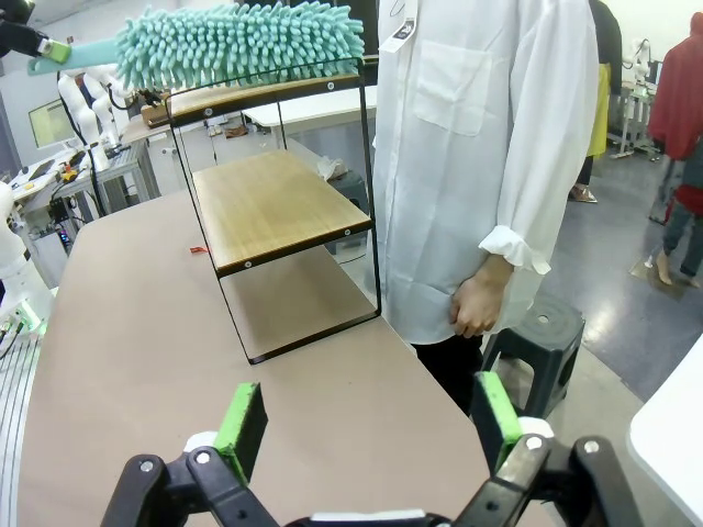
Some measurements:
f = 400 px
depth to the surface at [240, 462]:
10.4 centimetres
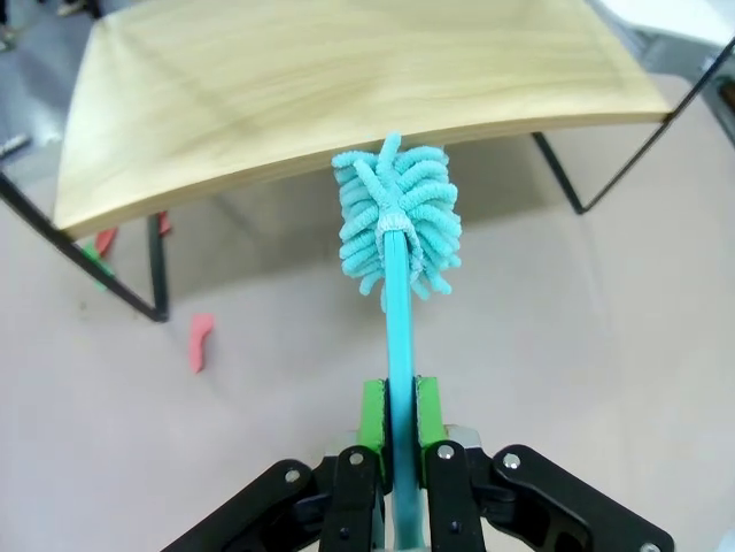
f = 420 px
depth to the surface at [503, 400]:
31.4 centimetres
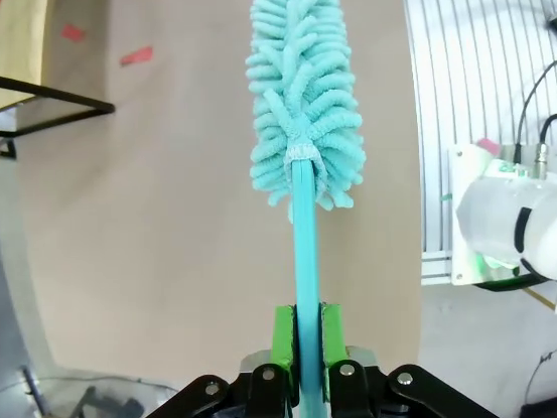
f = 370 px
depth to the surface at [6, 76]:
30.1 centimetres
